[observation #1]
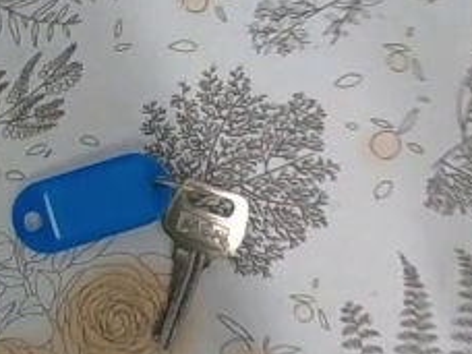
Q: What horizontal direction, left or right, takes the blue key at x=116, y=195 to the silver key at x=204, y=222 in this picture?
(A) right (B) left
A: A
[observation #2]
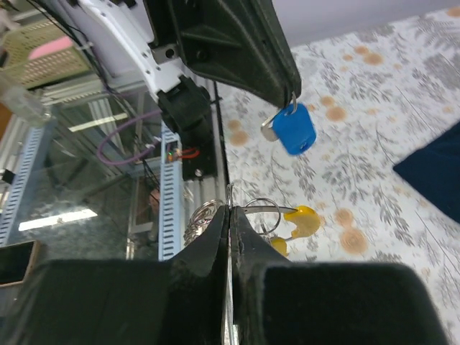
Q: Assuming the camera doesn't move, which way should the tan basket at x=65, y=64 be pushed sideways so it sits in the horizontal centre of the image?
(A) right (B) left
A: A
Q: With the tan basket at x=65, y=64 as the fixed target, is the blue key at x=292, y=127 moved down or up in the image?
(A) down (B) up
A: B
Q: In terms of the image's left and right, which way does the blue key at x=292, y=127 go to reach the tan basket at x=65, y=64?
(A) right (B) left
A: B
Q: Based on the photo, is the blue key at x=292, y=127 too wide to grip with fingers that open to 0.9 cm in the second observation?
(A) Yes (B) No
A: A
